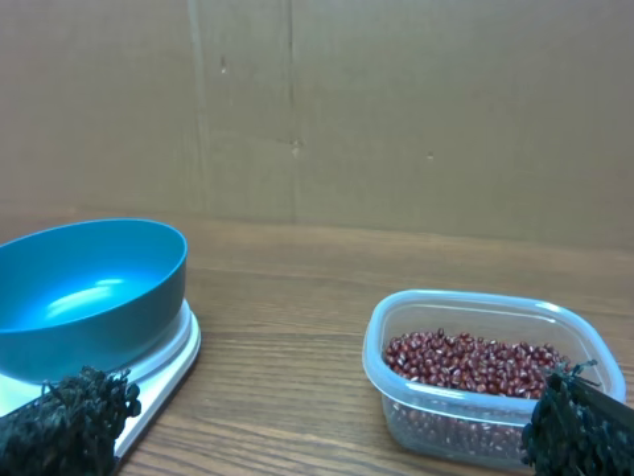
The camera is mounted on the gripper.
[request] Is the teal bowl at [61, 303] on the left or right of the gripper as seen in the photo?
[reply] Confirmed: left.
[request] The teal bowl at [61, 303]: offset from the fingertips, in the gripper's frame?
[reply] It's 24.5 cm left, 14.1 cm down and 24.7 cm forward.
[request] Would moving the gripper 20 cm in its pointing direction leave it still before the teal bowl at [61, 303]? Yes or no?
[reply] yes
